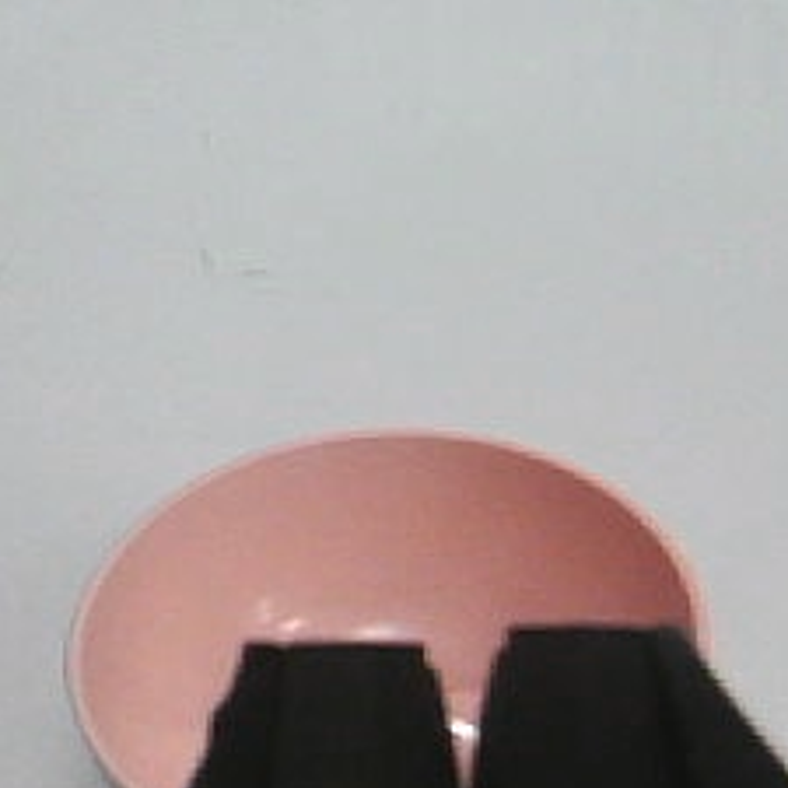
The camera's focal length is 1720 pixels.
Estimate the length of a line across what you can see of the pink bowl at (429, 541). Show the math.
True size ~ 13.3 cm
Opposite edges: (69, 664), (662, 540)
Size in pixels = sqrt((662 - 69)**2 + (664 - 540)**2) = 606 px
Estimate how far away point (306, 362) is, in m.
0.554
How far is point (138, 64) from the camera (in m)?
0.750
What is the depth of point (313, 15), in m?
0.796
